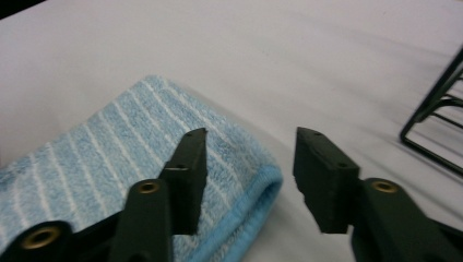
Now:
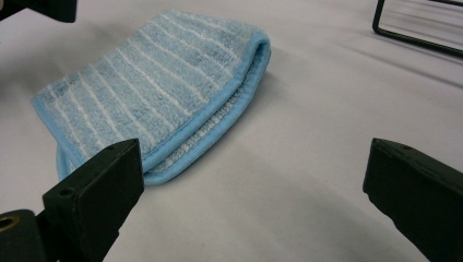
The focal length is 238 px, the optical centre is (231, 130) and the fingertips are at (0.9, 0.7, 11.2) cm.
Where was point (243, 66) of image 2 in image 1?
[245, 202]
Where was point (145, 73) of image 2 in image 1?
[117, 177]
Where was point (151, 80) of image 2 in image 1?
[123, 191]
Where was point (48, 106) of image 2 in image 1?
out of view
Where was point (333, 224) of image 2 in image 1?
out of view
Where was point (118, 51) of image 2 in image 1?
[86, 130]
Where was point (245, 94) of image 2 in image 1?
[245, 233]
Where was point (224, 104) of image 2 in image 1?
[218, 247]
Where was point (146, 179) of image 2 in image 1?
out of view
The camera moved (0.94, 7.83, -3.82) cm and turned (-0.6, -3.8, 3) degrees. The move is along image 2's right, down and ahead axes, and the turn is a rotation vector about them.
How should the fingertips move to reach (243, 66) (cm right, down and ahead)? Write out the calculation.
In image 1: (245, 202)
Lens distortion: small
With the camera's turn undone = (245, 202) rotated by (0.6, 3.8, -3) degrees = (265, 199)
Disparity in y = 199 - 66 = 133 px
Pixels from centre = 199 - 130 = 69 px
Depth = (focal length * move down - pixels from centre * move ahead) / disparity = (238 * 7.83 - 69 * (-3.82)) / 133 = (1863.54 - (-263.58)) / 133 = 2127.12 / 133 = 16.0 cm
Right of the camera = (x - centre x) * depth / focal length = (243 - 231) * 16.0 / 238 = 0.8 cm
Down from the camera = (y - centre y) * depth / focal length = (66 - 130) * 16.0 / 238 = -4.3 cm
Offset = (right, down, depth) - fingertips = (0.8, -4.3, 16.0) - (0.9, 0.7, 11.2) = (-0.1, -5.0, 4.8) cm
If I closed now, would that point be between the fingertips? no
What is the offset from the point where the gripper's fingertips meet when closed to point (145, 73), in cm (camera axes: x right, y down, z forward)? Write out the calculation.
In image 1: (117, 177)
Lens distortion: small
With the camera's turn undone = (117, 177) rotated by (0.6, 3.8, -3) degrees = (138, 178)
Disparity in y = 178 - 73 = 105 px
Pixels from centre = 178 - 130 = 48 px
Depth = (focal length * move down - pixels from centre * move ahead) / disparity = (238 * 7.83 - 48 * (-3.82)) / 105 = (1863.54 - (-183.36)) / 105 = 2046.9 / 105 = 19.5 cm
Right of the camera = (x - centre x) * depth / focal length = (145 - 231) * 19.5 / 238 = -7.0 cm
Down from the camera = (y - centre y) * depth / focal length = (73 - 130) * 19.5 / 238 = -4.7 cm
Offset = (right, down, depth) - fingertips = (-7.0, -4.7, 19.5) - (0.9, 0.7, 11.2) = (-7.9, -5.4, 8.3) cm
If I closed now, would that point be between the fingertips? no
